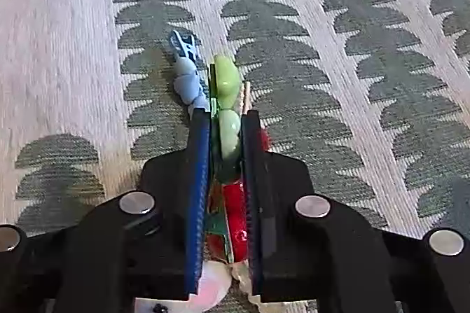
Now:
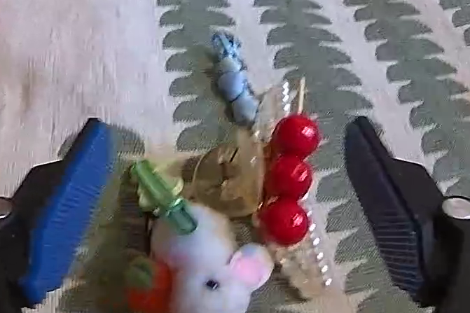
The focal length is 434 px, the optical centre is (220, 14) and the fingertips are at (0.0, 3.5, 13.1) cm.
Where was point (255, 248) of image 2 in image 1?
[207, 266]
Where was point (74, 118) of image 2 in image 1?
[29, 125]
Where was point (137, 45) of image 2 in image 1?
[92, 46]
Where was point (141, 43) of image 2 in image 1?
[97, 42]
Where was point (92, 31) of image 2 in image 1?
[47, 31]
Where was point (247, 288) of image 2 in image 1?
[197, 311]
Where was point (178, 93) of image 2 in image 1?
[133, 97]
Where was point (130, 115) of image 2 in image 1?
[84, 122]
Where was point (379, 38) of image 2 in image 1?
[350, 29]
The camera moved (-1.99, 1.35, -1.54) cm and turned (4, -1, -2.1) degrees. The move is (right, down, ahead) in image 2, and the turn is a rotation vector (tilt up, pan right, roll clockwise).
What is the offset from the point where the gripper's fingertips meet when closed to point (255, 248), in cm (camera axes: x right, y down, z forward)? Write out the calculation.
Same point in image 1: (207, 266)
Lens distortion: too large to triangulate
Estimated depth ≈ 16.0 cm
Right of the camera ≈ 1.4 cm
Down from the camera ≈ 9.7 cm
From the fingertips = (right, down, depth) − fingertips = (1.4, 9.7, 16.0) − (0.0, 3.5, 13.1) = (1.4, 6.2, 2.9) cm
Between the fingers? no
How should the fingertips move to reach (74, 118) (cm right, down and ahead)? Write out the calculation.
Same point in image 1: (29, 125)
Lens distortion: too large to triangulate
Estimated depth ≈ 21.9 cm
Right of the camera ≈ -7.8 cm
Down from the camera ≈ 5.6 cm
From the fingertips = (right, down, depth) − fingertips = (-7.8, 5.6, 21.9) − (0.0, 3.5, 13.1) = (-7.8, 2.1, 8.8) cm
Between the fingers? no
